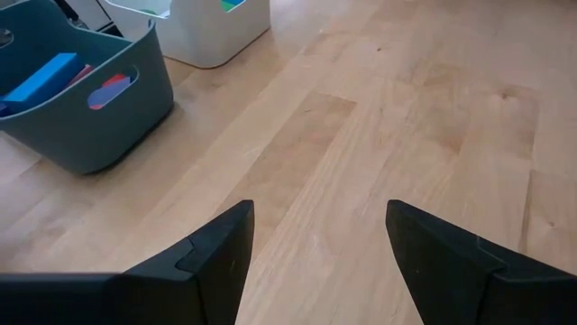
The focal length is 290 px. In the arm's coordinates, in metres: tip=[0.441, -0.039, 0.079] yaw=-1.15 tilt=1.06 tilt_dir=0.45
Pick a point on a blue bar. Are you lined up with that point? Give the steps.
Blue bar: at (41, 77)
Where the gripper would land if lowered straight down: (315, 289)
Gap right in the picture ~ -0.245 m
Gap up in the picture ~ 0.181 m
Picture right, in the arm's axes = (cos(yaw), sin(yaw)) = (cos(-1.15), sin(-1.15)) = (0.408, -0.913)
Picture up, in the arm's axes = (-sin(yaw), cos(yaw)) = (0.913, 0.408)
Move = gap right * picture right + gap up * picture up = -0.245 * (0.408, -0.913) + 0.181 * (0.913, 0.408) = (0.065, 0.298) m
Target = tip + move = (0.441, -0.039) + (0.065, 0.298) = (0.506, 0.259) m
Distance to move = sqrt(0.065**2 + 0.298**2) = 0.305 m
Lined up (within 0.02 m)? 0.305 >= 0.02, so no
